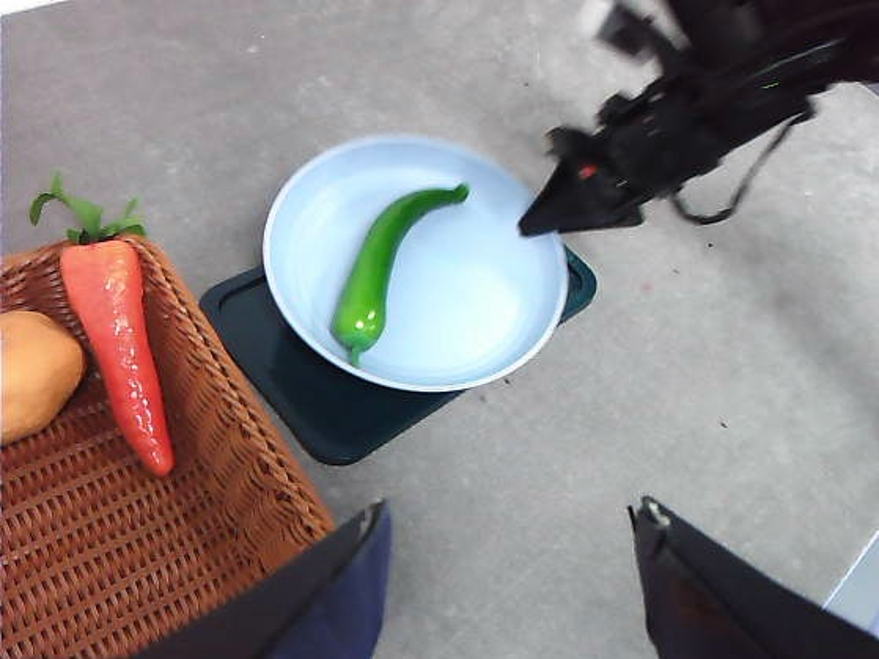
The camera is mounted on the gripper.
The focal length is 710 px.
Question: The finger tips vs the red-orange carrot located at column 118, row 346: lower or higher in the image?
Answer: lower

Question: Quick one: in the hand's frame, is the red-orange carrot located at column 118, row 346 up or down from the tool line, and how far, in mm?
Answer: 53 down

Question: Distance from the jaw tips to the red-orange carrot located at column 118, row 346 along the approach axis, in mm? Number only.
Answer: 269

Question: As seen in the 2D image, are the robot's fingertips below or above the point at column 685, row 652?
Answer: above

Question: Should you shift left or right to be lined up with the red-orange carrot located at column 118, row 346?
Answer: left

